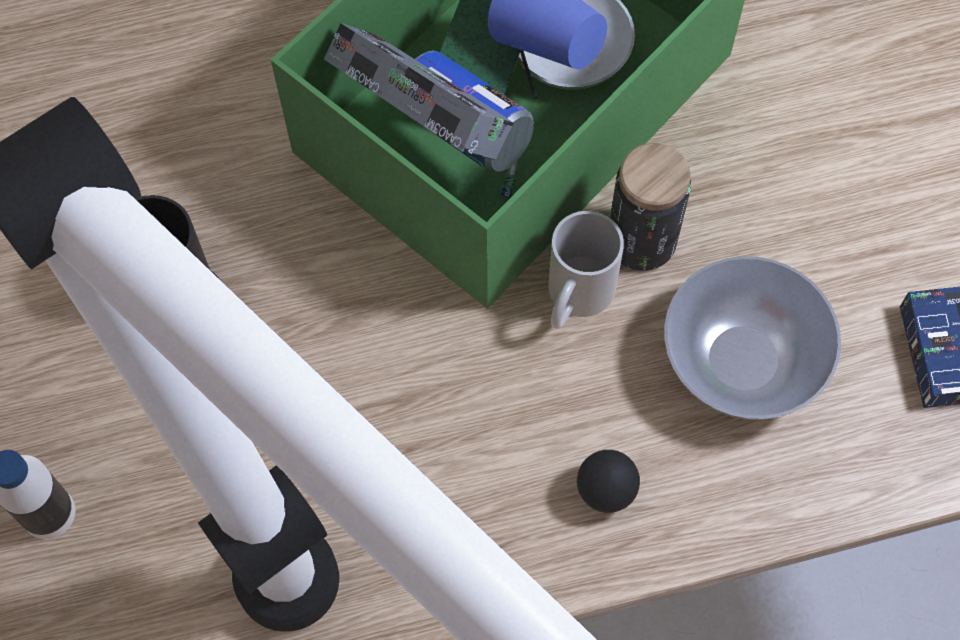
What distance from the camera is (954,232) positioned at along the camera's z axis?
5.009ft

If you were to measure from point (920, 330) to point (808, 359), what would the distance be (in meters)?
0.106

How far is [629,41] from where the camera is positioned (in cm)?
157.4

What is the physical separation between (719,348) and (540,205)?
0.223 m

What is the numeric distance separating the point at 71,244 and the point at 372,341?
0.626 m

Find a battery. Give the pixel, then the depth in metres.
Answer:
[509,181], 1.536 metres

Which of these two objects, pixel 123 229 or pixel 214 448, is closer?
pixel 123 229

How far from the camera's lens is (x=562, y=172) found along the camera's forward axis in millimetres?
1407

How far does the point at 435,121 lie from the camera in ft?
4.467

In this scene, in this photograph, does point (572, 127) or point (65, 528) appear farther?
point (572, 127)

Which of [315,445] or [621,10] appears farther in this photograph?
[621,10]

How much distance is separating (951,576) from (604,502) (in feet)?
3.692

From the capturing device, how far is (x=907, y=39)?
5.297ft

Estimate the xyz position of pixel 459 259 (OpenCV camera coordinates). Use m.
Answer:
(-0.019, -0.056, 1.448)

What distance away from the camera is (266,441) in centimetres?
86.4

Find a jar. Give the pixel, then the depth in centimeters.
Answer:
(650, 204), 138.6 centimeters

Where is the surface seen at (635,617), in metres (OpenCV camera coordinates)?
(0.228, 0.436, 2.290)

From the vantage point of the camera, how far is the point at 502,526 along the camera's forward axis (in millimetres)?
1412

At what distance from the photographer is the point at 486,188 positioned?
1.545 metres
